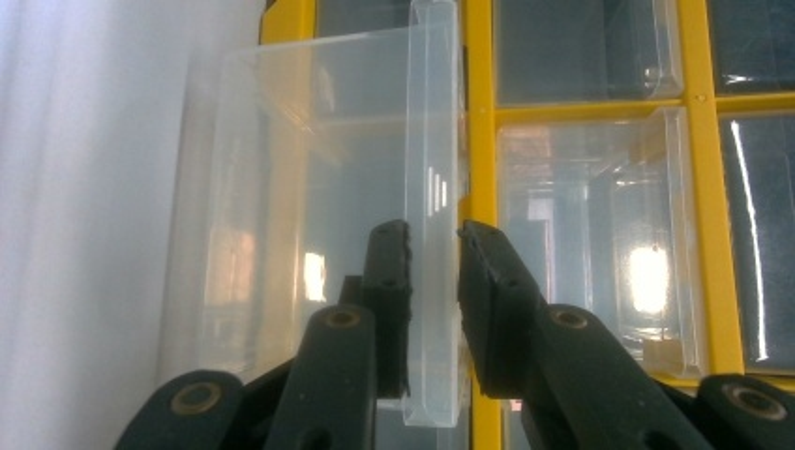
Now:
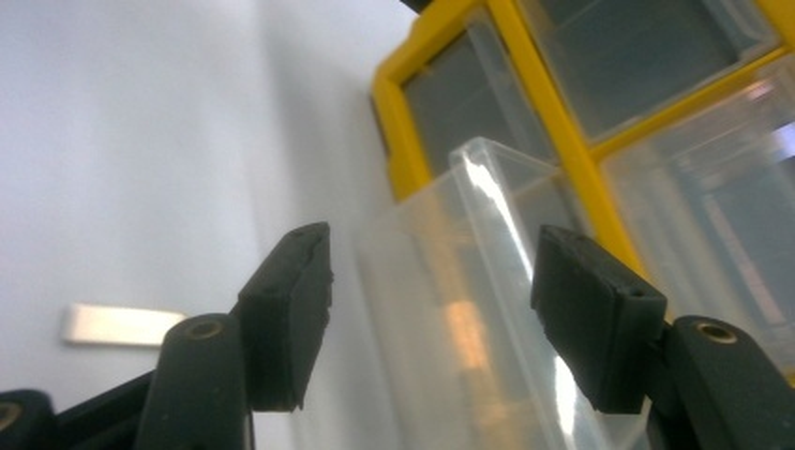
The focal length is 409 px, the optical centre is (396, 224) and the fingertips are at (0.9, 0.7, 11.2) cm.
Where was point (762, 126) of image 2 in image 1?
[638, 156]
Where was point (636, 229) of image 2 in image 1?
[506, 205]
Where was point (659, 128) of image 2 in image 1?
[561, 120]
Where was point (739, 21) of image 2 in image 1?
[665, 58]
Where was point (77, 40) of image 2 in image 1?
out of view
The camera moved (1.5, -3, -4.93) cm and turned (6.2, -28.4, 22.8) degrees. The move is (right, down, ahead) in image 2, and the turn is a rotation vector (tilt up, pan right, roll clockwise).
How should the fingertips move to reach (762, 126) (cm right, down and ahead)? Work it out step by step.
In image 1: (638, 156)
Lens distortion: small
With the camera's turn undone = (638, 156) rotated by (-6.2, 28.4, -22.8) degrees = (966, -17)
Disparity in x = 966 - 762 = 204 px
Pixels from centre = 966 - 396 = 570 px
Depth = (focal length * move right - pixels from centre * move ahead) / disparity = (409 * 1.5 - 570 * (-4.93)) / 204 = (613.5 - (-2810.1)) / 204 = 3423.6 / 204 = 16.8 cm
Right of the camera: about 15.2 cm
Down from the camera: about -4.1 cm
From the fingertips = (right, down, depth) - fingertips = (15.2, -4.1, 16.8) - (0.9, 0.7, 11.2) = (14.3, -4.8, 5.6) cm
Would the fingertips close on that exact spot? no
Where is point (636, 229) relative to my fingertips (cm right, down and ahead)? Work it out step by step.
In image 1: (506, 205)
Lens distortion: small
With the camera's turn undone = (506, 205) rotated by (-6.2, 28.4, -22.8) degrees = (761, 147)
Disparity in x = 761 - 636 = 125 px
Pixels from centre = 761 - 396 = 365 px
Depth = (focal length * move right - pixels from centre * move ahead) / disparity = (409 * 1.5 - 365 * (-4.93)) / 125 = (613.5 - (-1799.45)) / 125 = 2412.95 / 125 = 19.3 cm
Right of the camera = (x - centre x) * depth / focal length = (636 - 396) * 19.3 / 409 = 11.3 cm
Down from the camera = (y - centre y) * depth / focal length = (229 - 224) * 19.3 / 409 = 0.2 cm
From the fingertips = (right, down, depth) - fingertips = (11.3, 0.2, 19.3) - (0.9, 0.7, 11.2) = (10.4, -0.5, 8.1) cm
Would the fingertips close on that exact spot? no
